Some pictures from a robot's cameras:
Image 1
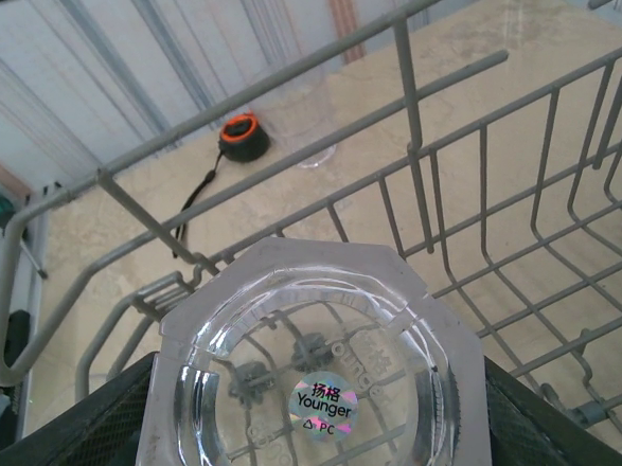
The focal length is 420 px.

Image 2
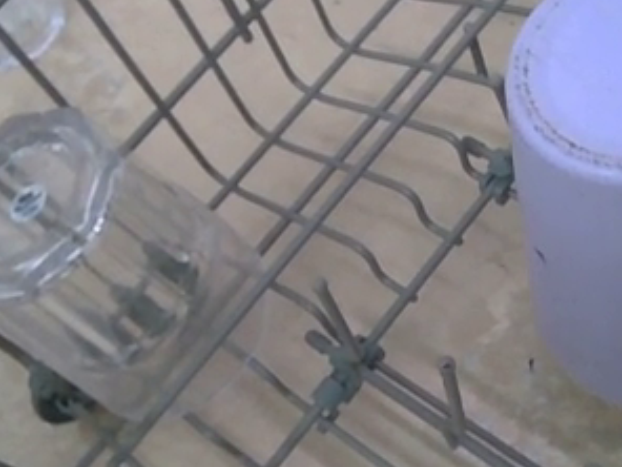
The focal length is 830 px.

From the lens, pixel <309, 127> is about 42.6cm away.
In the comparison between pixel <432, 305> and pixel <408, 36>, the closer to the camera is pixel <432, 305>.
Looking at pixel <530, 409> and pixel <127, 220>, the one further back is pixel <530, 409>.
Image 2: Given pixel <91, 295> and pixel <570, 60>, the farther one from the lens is pixel <91, 295>.
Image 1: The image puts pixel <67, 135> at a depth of 56.3cm.
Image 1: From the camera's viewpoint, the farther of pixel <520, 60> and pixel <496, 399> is pixel <520, 60>.
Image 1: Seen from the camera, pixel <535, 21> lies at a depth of 49.1cm.
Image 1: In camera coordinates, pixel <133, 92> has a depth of 55.0cm.
